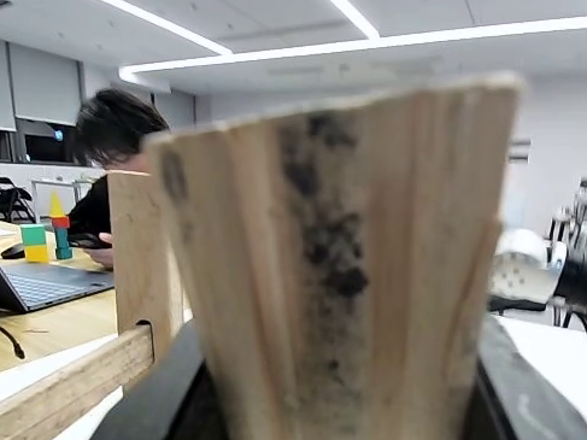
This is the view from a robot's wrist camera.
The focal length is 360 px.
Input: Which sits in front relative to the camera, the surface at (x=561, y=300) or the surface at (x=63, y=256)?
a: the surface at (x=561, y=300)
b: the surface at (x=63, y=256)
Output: a
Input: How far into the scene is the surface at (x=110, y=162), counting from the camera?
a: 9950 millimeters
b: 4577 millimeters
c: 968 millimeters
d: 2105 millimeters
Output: c
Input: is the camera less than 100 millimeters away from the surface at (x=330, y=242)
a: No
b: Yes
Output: b
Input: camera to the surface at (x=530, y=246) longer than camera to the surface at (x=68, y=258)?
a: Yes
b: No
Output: b
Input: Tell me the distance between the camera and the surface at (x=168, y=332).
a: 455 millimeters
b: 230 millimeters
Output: b
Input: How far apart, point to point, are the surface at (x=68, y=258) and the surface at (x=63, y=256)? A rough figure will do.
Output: 13 millimeters
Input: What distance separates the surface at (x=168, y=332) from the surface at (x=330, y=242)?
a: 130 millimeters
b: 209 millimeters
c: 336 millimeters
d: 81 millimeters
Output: b
